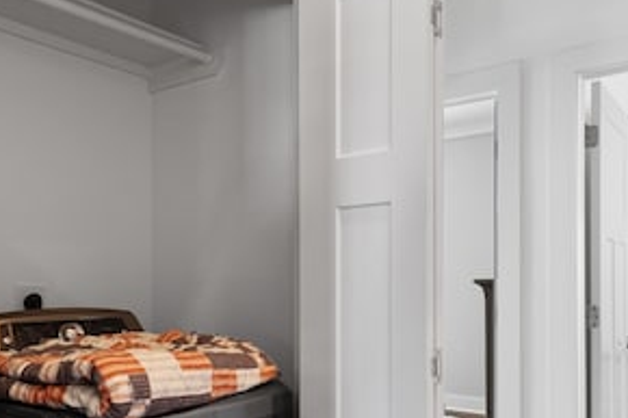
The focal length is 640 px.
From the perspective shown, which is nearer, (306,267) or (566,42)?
(306,267)

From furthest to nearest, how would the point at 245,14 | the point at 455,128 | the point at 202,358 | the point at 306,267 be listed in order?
the point at 455,128 → the point at 245,14 → the point at 306,267 → the point at 202,358

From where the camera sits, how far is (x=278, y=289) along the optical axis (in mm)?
1858

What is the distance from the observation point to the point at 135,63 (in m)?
2.17

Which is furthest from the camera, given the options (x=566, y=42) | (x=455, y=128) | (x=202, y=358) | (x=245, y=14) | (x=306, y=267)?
(x=455, y=128)

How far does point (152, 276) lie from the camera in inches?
84.9

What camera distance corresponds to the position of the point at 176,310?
2074mm

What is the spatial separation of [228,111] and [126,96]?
40 cm

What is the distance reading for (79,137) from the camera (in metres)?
1.98

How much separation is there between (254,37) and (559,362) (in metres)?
1.79

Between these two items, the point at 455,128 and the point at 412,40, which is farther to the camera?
the point at 455,128

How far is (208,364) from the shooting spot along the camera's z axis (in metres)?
1.35

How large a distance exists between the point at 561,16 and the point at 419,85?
1729mm

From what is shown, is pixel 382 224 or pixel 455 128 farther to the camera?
pixel 455 128

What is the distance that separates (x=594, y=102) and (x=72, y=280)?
7.51ft

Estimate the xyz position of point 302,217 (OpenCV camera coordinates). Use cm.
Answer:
(-4, 3, 164)

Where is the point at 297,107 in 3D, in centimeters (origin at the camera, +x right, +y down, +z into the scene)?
(-5, -26, 172)

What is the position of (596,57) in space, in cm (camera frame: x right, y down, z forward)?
(108, -57, 282)

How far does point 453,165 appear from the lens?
6.39 meters

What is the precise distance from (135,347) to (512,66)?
220cm

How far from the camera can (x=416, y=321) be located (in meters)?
1.42

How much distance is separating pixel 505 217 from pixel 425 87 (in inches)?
63.0

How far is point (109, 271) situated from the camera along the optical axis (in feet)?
6.62
